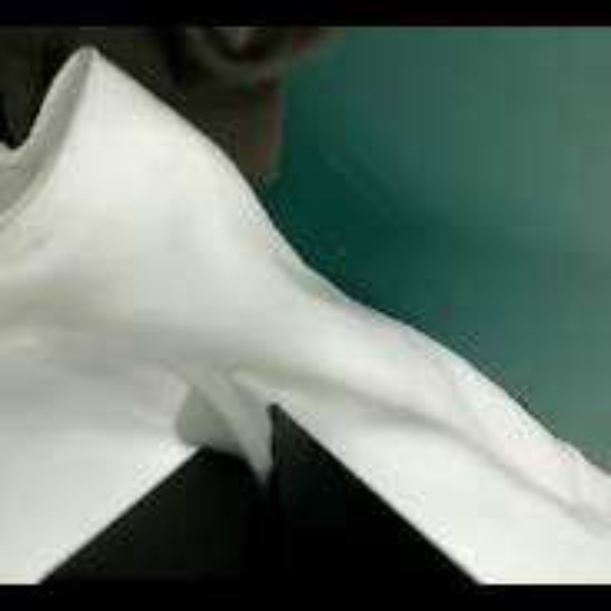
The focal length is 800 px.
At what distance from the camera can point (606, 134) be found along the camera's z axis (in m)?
0.403

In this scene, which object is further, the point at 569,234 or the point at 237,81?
the point at 569,234

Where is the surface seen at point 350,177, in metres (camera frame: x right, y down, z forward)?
(0.017, -0.047, 0.297)

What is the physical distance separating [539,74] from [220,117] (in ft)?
0.568

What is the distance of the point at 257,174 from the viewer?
267 millimetres

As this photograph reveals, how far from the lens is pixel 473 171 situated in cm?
34.1

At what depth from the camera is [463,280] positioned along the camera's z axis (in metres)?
0.349

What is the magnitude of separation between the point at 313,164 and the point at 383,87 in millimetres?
44

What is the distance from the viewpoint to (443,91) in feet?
1.053

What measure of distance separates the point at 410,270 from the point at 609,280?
0.157 metres

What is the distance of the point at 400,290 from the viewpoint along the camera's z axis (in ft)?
1.066

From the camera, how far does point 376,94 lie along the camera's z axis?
0.980ft

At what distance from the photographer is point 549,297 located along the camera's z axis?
39.6 centimetres

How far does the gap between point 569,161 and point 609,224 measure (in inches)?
2.20

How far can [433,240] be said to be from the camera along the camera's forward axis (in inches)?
13.07

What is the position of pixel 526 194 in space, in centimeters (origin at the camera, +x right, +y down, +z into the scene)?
(10.0, -5.0, 36.8)

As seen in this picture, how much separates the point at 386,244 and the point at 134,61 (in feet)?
0.414

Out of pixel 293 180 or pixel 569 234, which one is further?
pixel 569 234

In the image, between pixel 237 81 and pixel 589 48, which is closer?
pixel 237 81

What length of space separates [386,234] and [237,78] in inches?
3.75

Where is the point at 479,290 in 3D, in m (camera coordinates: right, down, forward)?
(0.077, -0.007, 0.358)
